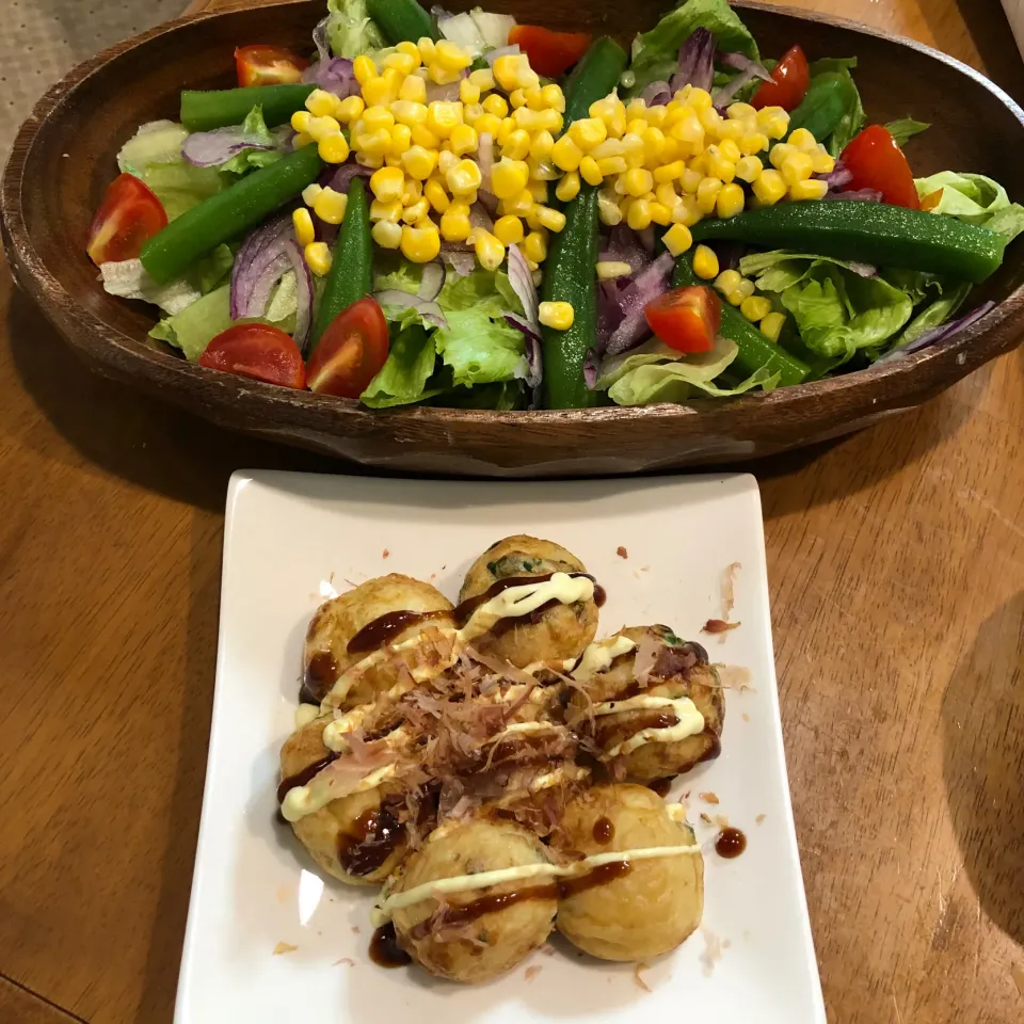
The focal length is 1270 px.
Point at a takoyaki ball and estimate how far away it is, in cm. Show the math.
Location: (642, 888)
Endpoints: (621, 785), (640, 958)
Apparent span = sqrt((640 - 621)^2 + (958 - 785)^2) = 174 px
Physical span ≈ 4.3 cm
Depth = focal length * physical span / apparent span = 1270 * 4.3 / 174 = 31.4 cm
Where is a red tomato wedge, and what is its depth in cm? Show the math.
Location: (256, 355)
Endpoints: (208, 345), (305, 368)
Apparent span = sqrt((305 - 208)^2 + (368 - 345)^2) = 100 px
Physical span ≈ 2.9 cm
Depth = focal length * physical span / apparent span = 1270 * 2.9 / 100 = 36.8 cm
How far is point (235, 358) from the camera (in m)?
0.367
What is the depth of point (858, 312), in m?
0.396
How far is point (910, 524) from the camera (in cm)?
39.4
